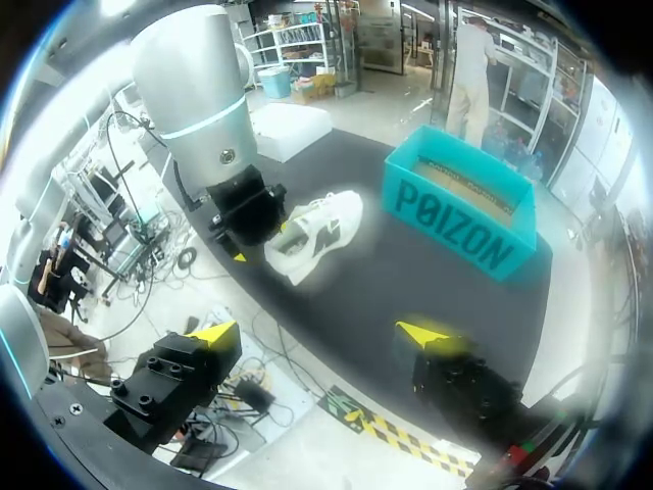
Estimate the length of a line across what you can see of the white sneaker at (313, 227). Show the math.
Actual size: about 12.5 cm
Edges: (296, 206), (331, 250)
Size in the image = sqrt((331 - 296)^2 + (250 - 206)^2) = 56 px
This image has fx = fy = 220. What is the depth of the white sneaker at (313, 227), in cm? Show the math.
Distance from the camera = focal length * actual size / size in the image = 220 * 12.5 / 56 = 49.1 cm
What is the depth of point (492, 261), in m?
0.390
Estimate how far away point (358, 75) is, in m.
2.890
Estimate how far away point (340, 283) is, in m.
0.474
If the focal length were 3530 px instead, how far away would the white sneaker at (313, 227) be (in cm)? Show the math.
Distance from the camera = focal length * actual size / size in the image = 3530 * 12.5 / 56 = 787.9 cm
